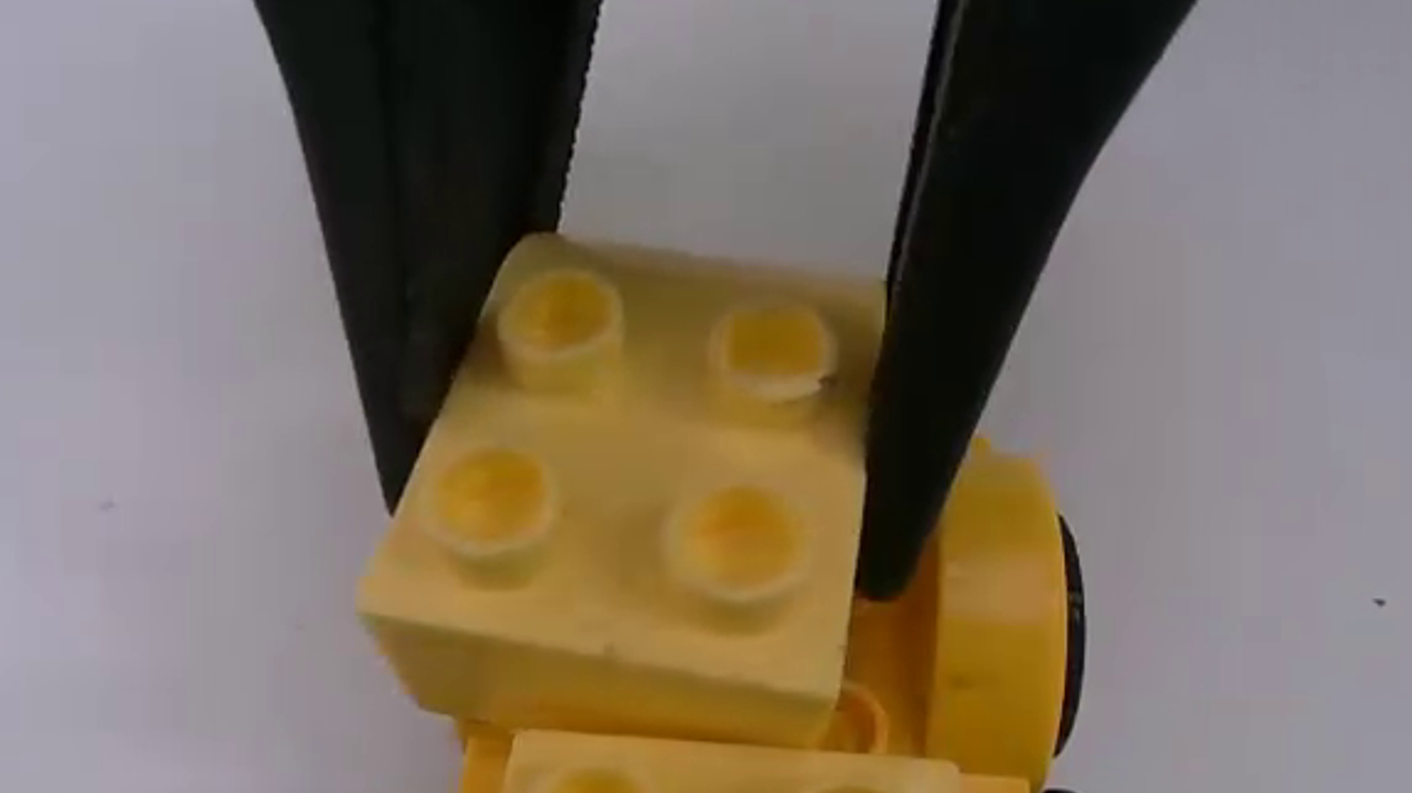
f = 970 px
Operator: Tell me if the light yellow block at (x=568, y=626) would slide into a 13 mm opening without touching the sides.
Robot: No
